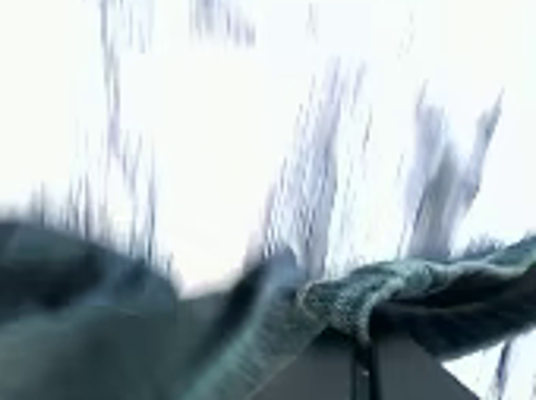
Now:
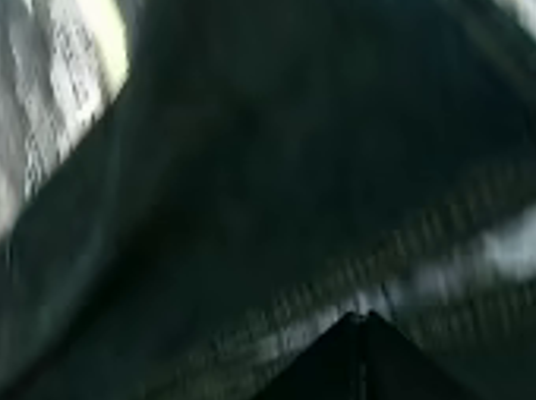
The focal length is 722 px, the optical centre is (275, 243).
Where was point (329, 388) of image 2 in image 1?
on the gripper
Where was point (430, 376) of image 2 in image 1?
on the gripper
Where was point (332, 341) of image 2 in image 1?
on the gripper
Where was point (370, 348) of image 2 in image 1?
on the gripper
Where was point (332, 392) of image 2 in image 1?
on the gripper
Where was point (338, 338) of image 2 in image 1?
on the gripper
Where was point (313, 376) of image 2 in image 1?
on the gripper
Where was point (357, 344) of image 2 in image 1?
on the gripper
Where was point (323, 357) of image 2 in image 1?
on the gripper
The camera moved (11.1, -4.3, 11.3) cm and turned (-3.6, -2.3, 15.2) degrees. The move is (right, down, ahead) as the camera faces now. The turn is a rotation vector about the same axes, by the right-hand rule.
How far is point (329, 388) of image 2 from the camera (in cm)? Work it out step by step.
Same point in image 1: it moves with the camera, so can't triangulate
Depth ≈ 12.2 cm
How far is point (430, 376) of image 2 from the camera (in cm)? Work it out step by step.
Same point in image 1: it moves with the camera, so can't triangulate
Depth ≈ 12.8 cm
